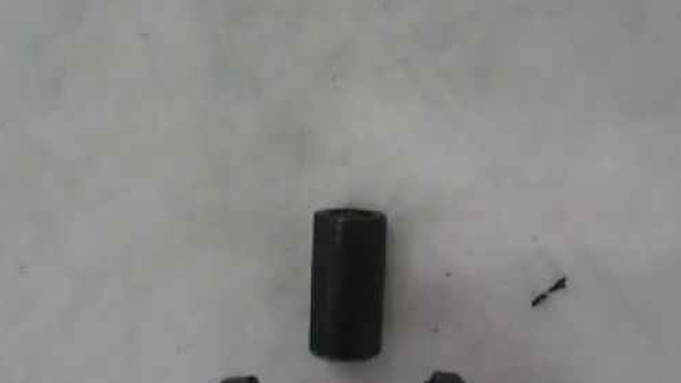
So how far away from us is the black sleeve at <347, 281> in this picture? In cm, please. 16.3
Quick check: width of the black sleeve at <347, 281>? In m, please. 0.018
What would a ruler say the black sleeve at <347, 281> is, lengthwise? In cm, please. 3.7
